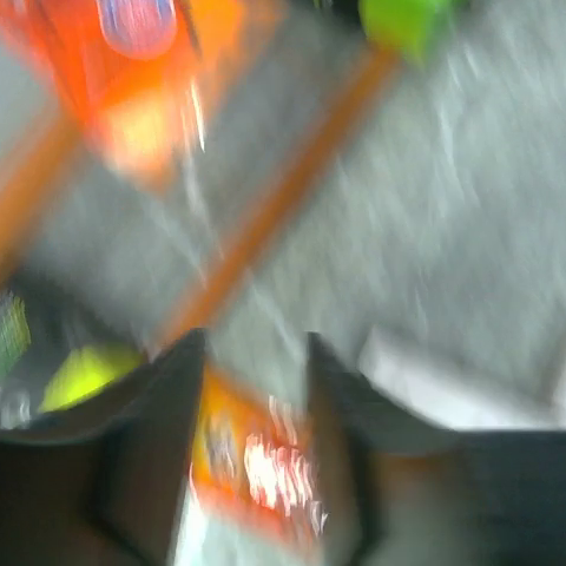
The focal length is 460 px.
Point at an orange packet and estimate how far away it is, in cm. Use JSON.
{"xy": [252, 460], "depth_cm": 27.3}
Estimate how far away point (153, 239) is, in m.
0.33
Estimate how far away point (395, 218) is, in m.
0.31
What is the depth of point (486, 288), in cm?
29.2
